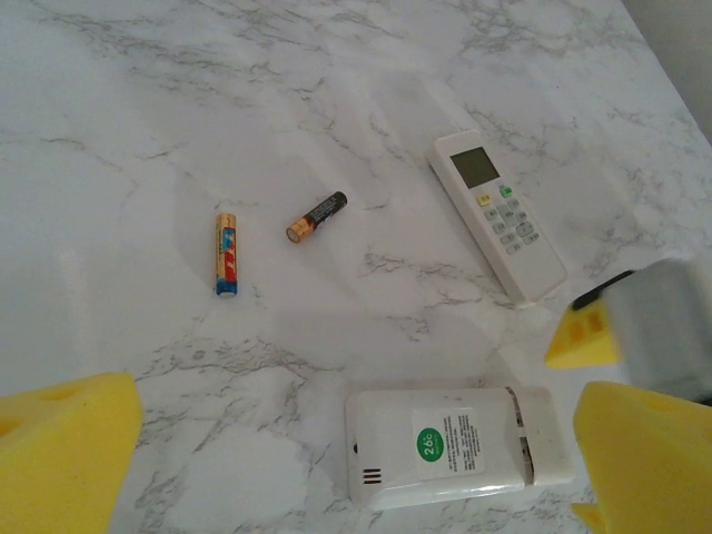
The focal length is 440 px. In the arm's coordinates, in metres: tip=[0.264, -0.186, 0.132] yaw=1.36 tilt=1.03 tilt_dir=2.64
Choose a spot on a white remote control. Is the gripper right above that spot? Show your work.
White remote control: pixel (456, 445)
Going straight down, the gripper lands at: (240, 434)
Offset right in the picture ≈ 0.105 m
Offset up in the picture ≈ -0.001 m
Picture right, in the arm's axes = (cos(yaw), sin(yaw)) = (cos(1.36), sin(1.36)) = (0.209, 0.978)
Picture up, in the arm's axes = (-sin(yaw), cos(yaw)) = (-0.978, 0.209)
Move = offset right × picture right + offset up × picture up = 0.105 × (0.209, 0.978) + (-0.001) × (-0.978, 0.209) = (0.023, 0.102) m
New position = tip + move = (0.264, -0.186) + (0.023, 0.102) = (0.287, -0.084) m
Length of the move = √(0.023² + 0.102²) = 0.105 m
Lined up (within 0.02 m)? 0.105 ≥ 0.02, so no
